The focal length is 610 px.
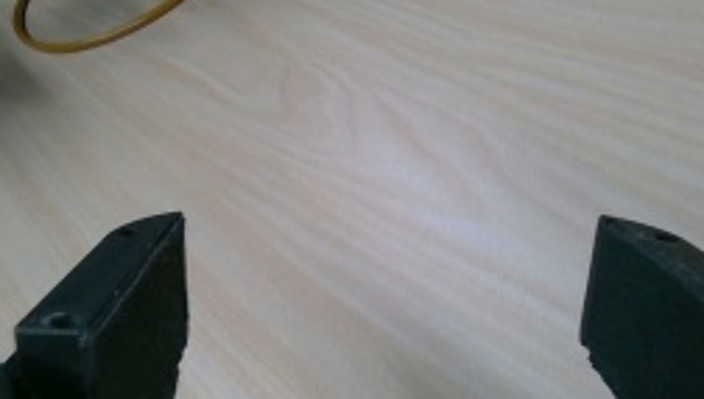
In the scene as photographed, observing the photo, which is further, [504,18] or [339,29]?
[339,29]

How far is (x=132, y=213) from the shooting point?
249mm

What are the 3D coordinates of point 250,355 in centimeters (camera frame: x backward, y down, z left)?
(-19.3, 5.0, 3.3)

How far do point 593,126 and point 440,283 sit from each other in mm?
76

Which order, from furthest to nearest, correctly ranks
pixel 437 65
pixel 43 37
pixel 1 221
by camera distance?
pixel 43 37
pixel 1 221
pixel 437 65

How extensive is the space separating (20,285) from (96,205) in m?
0.045

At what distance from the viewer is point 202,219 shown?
0.770 ft

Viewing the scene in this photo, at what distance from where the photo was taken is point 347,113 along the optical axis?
0.805 ft

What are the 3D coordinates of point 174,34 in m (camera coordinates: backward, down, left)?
(-0.320, -0.088, 0.095)

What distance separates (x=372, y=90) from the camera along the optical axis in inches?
9.80

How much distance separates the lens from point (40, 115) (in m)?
0.315

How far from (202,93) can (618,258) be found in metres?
0.227

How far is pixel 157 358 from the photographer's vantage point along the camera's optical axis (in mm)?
82

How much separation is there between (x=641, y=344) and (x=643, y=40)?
17.0 cm

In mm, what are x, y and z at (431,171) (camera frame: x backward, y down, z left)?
(-216, -10, -28)

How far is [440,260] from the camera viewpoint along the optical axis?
19.4 centimetres

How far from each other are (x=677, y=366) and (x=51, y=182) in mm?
271

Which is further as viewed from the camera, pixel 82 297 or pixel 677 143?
pixel 677 143

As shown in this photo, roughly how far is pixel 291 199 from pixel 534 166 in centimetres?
8.7

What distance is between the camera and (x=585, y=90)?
0.712 ft

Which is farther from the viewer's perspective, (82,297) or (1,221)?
(1,221)

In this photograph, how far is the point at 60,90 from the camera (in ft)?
1.062

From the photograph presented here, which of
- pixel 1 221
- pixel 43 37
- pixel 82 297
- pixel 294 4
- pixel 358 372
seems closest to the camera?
pixel 82 297
